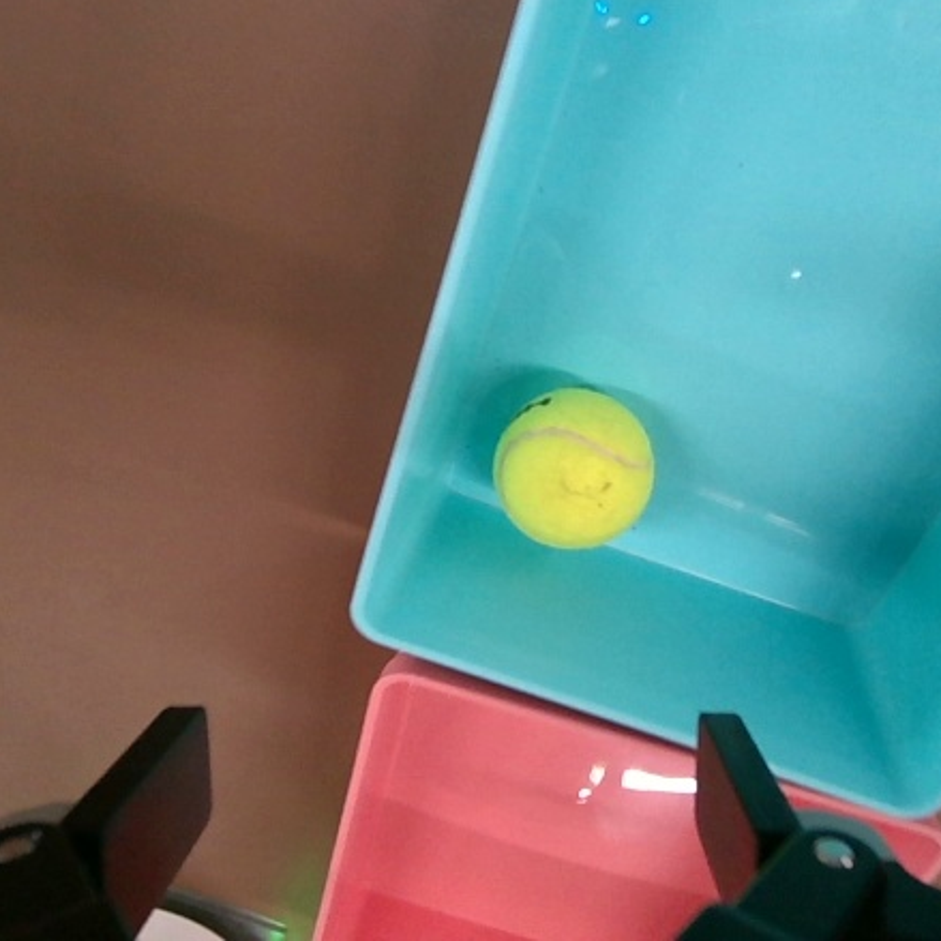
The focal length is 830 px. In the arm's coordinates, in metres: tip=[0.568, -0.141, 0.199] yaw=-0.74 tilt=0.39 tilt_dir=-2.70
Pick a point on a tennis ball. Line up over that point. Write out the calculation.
Tennis ball: at (575, 457)
Where the gripper would land: (559, 349)
Gap right in the image ≈ 0.011 m
Gap up in the image ≈ -0.022 m
Image right, in the arm's axes = (cos(yaw), sin(yaw)) = (cos(-0.74), sin(-0.74)) = (0.738, -0.674)
Image up, in the arm's axes = (-sin(yaw), cos(yaw)) = (0.674, 0.738)
Move = gap right × image right + gap up × image up = 0.011 × (0.738, -0.674) + (-0.022) × (0.674, 0.738) = (-0.007, -0.024) m
New position = tip + move = (0.568, -0.141) + (-0.007, -0.024) = (0.561, -0.165) m
Distance to move = √((-0.007)² + (-0.024)²) = 0.025 m
Already lined up (within 0.02 m)? 0.025 ≥ 0.02, so no
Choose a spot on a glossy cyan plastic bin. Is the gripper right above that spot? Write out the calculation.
Glossy cyan plastic bin: at (832, 191)
Where the gripper would land: (559, 349)
Gap right in the image ≈ 0.099 m
Gap up in the image ≈ 0.067 m
Image right, in the arm's axes = (cos(yaw), sin(yaw)) = (cos(-0.74), sin(-0.74)) = (0.738, -0.674)
Image up, in the arm's axes = (-sin(yaw), cos(yaw)) = (0.674, 0.738)
Move = gap right × image right + gap up × image up = 0.099 × (0.738, -0.674) + 0.067 × (0.674, 0.738) = (0.118, -0.017) m
New position = tip + move = (0.568, -0.141) + (0.118, -0.017) = (0.686, -0.158) m
Distance to move = √(0.118² + (-0.017)²) = 0.119 m
Lined up (within 0.02 m)? 0.119 ≥ 0.02, so no
